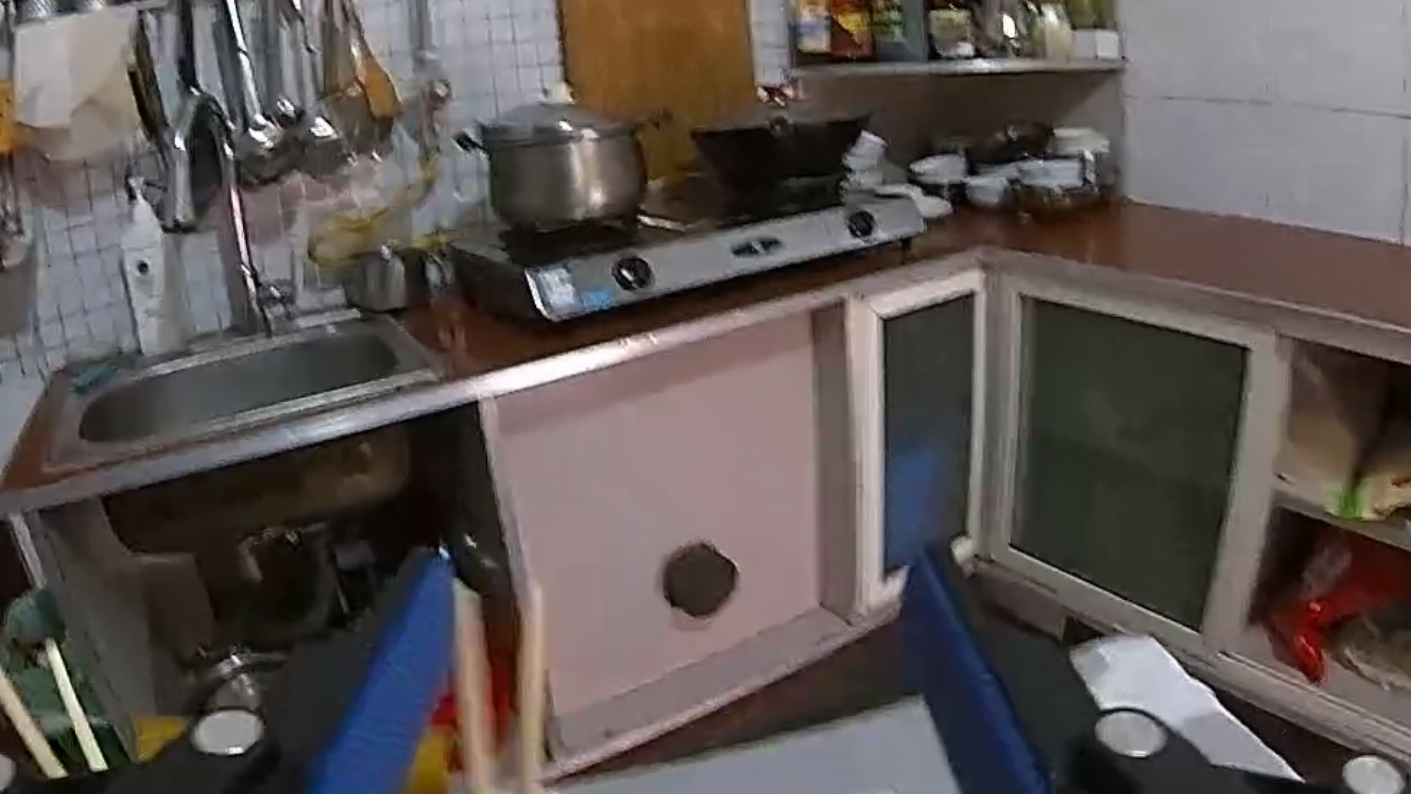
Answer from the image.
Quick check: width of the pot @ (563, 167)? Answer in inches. About 9.0 in.
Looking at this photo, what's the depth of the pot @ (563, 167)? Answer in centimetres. About 125.3 cm.
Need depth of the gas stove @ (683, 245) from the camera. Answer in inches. About 49.1 in.
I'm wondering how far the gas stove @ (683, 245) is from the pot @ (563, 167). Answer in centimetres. About 20.5 cm.
